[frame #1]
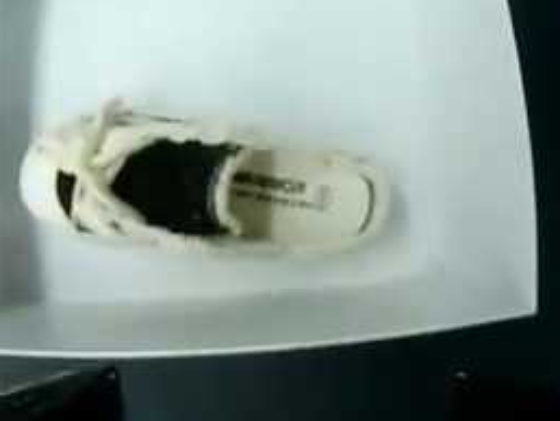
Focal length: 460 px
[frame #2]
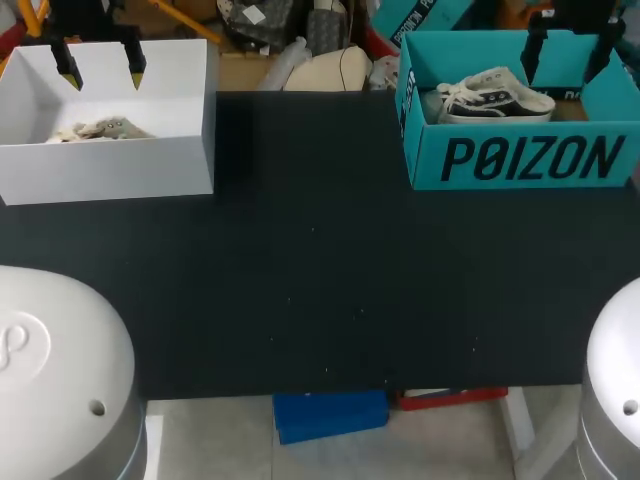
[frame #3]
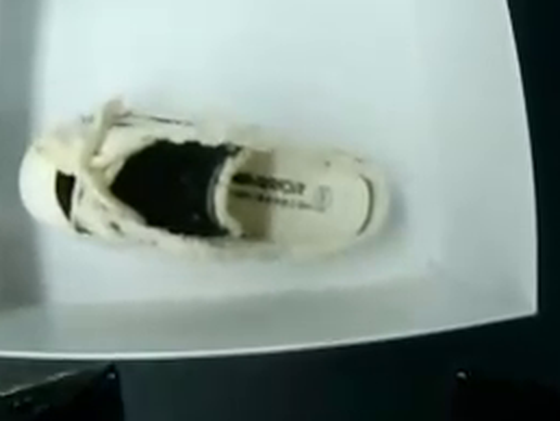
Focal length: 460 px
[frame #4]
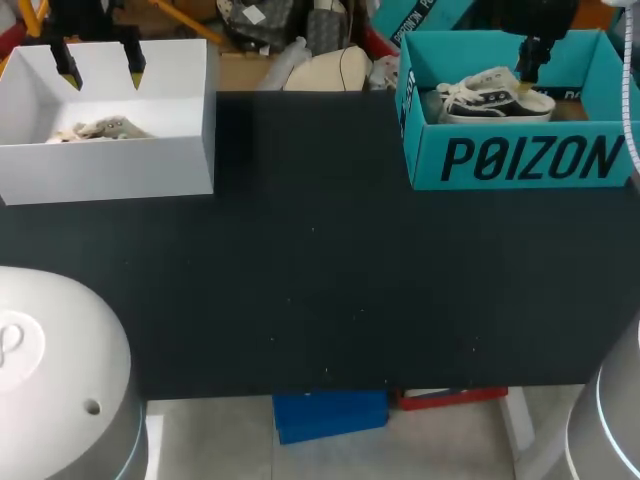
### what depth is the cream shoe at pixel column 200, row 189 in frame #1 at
28.8cm

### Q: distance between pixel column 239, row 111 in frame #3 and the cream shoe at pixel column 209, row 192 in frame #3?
8.6cm

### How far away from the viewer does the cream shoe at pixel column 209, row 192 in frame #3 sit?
28.2cm

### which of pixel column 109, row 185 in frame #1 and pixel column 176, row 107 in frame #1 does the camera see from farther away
pixel column 176, row 107 in frame #1

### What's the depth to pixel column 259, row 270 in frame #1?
34.1cm

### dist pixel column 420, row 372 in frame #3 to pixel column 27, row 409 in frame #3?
33.0cm

